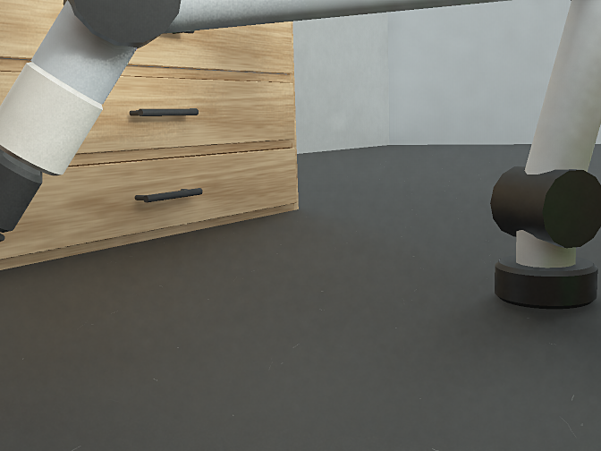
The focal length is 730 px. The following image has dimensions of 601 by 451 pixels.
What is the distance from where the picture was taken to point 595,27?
0.658 metres

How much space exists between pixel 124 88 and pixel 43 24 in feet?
0.496

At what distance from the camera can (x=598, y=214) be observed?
66.3 centimetres

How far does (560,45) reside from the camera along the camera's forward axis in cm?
68.6

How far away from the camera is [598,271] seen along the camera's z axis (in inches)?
31.79

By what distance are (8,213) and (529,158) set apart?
46.4 cm

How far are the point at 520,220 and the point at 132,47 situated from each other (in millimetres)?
381

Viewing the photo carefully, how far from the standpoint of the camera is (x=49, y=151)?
489mm

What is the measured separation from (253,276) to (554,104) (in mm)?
375

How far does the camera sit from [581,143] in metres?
0.661

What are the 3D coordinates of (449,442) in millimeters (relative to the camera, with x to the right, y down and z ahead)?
(81, 119, 398)

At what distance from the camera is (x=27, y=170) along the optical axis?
471mm

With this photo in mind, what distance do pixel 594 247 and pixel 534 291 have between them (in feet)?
1.117

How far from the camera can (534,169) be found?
2.214 feet

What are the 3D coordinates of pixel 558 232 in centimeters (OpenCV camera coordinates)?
(23.1, 0.6, 64.9)

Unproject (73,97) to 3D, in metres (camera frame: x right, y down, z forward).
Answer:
(-0.151, -0.085, 0.484)

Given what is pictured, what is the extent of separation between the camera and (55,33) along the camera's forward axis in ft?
1.588
